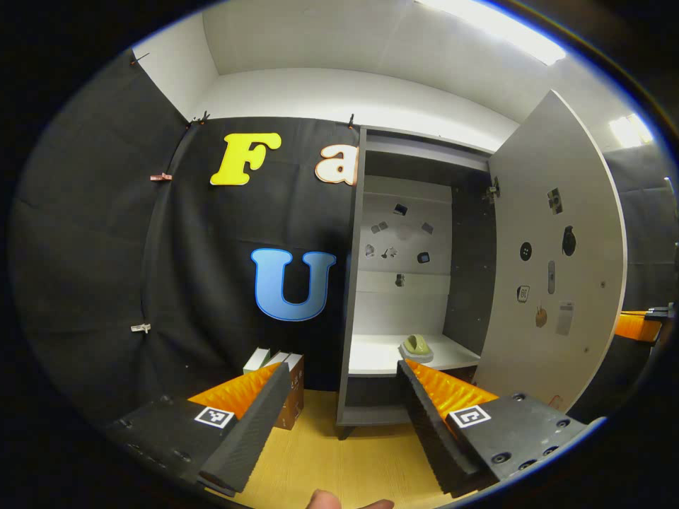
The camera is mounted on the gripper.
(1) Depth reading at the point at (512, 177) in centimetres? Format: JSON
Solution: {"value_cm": 38.9}
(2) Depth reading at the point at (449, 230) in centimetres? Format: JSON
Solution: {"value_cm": 75.0}
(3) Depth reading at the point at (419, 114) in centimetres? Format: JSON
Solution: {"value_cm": 99.6}
